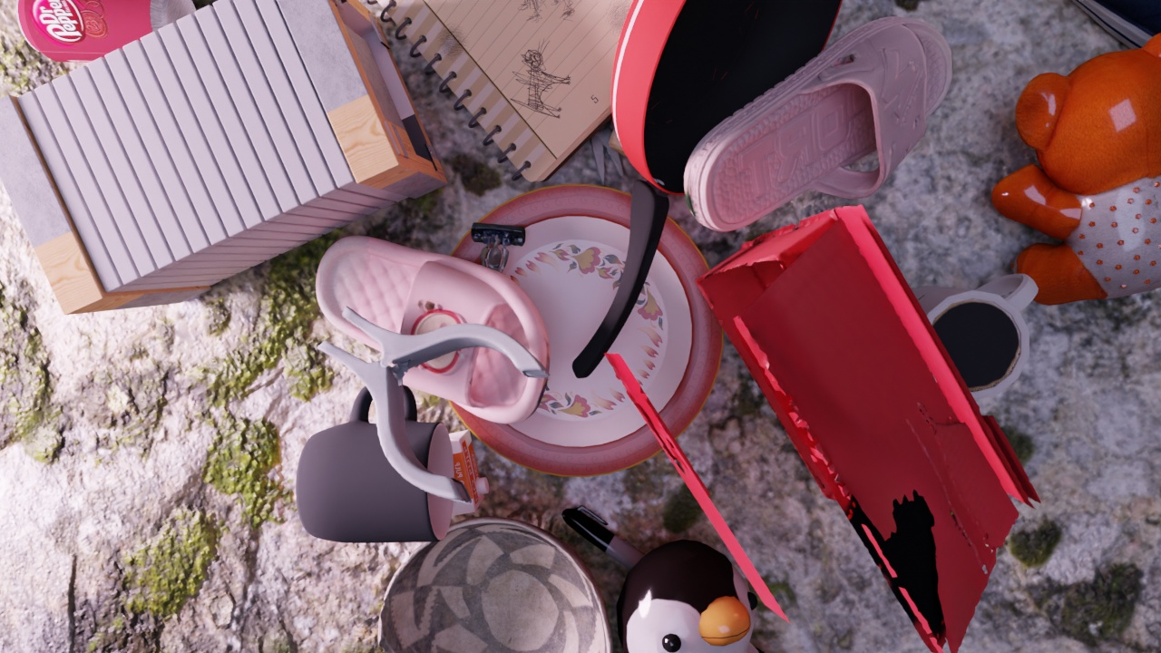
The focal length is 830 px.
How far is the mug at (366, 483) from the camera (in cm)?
60.9
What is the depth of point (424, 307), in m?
0.593
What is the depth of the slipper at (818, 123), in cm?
56.2
